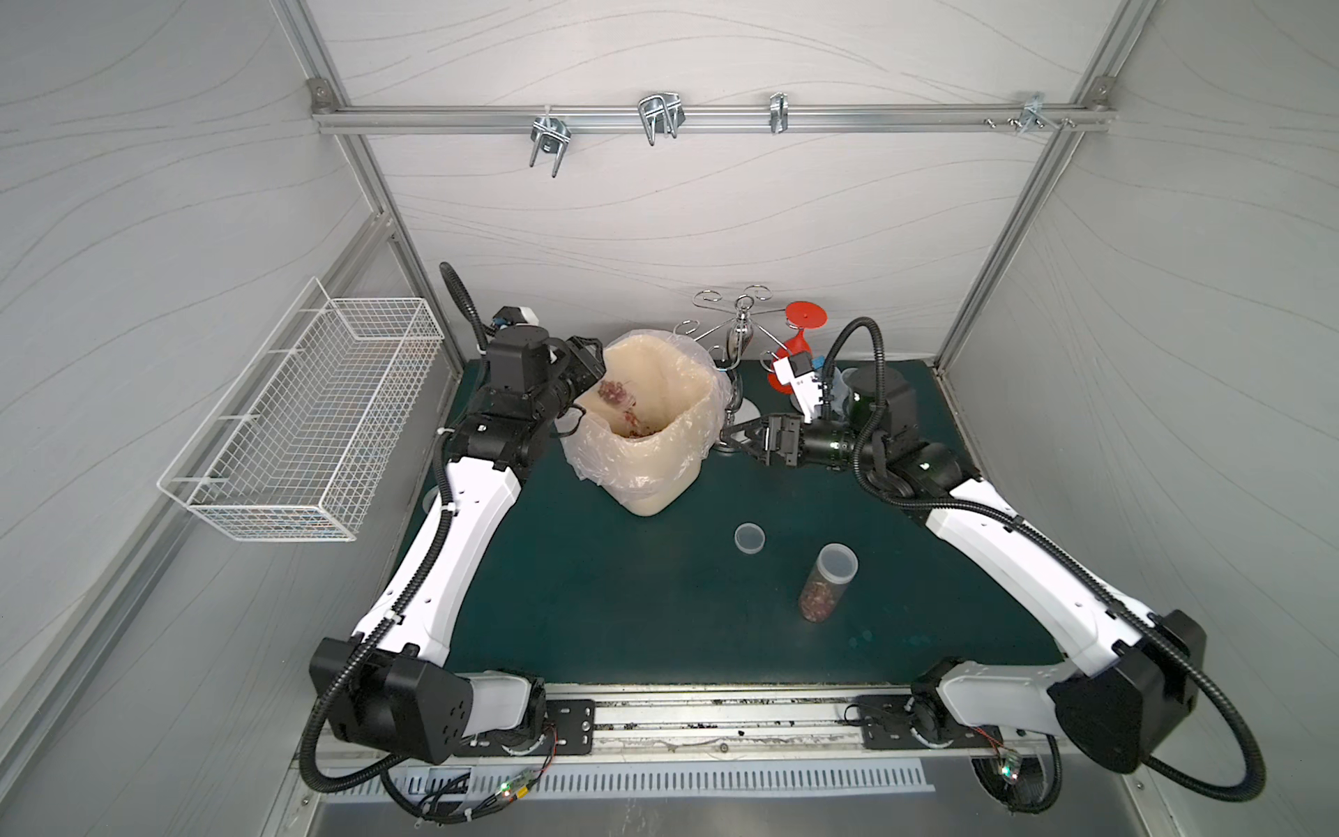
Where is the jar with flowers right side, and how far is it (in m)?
(837, 563), 0.741 m
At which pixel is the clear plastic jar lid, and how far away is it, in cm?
(749, 538), 94.7 cm
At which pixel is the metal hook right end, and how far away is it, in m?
(1033, 107), 0.780 m
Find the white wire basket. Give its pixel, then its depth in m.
(303, 443), 0.699 m
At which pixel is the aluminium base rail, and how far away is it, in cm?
(855, 722), 75.1 cm
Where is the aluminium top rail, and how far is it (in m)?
(648, 121), 0.777 m
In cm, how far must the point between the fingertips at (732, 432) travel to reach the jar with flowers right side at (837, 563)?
25.2
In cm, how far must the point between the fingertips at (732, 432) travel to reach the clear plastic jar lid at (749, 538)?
32.8
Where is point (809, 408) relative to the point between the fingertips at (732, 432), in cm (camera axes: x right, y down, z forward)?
9.2, -3.2, -5.3
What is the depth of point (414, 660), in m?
0.389
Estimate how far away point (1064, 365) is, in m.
0.882
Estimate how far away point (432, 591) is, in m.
0.425
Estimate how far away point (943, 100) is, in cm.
82.4
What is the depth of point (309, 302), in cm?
76.9
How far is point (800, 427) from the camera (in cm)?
62.4
